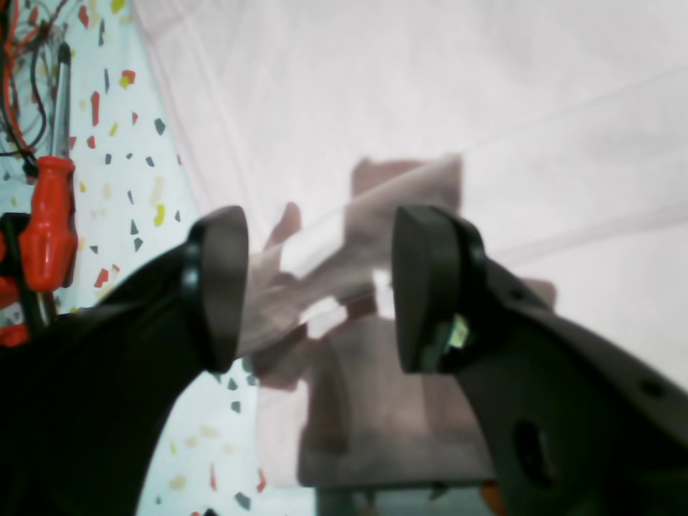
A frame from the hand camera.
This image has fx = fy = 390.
pixel column 281, row 149 depth (metres): 0.172
pixel column 524, row 29 depth (metres): 0.125
pixel column 179, row 216 depth (metres): 0.203
pixel column 585, row 221 depth (metres): 0.119
pixel column 194, row 459 depth (metres): 0.201
pixel column 203, row 239 depth (metres): 0.084
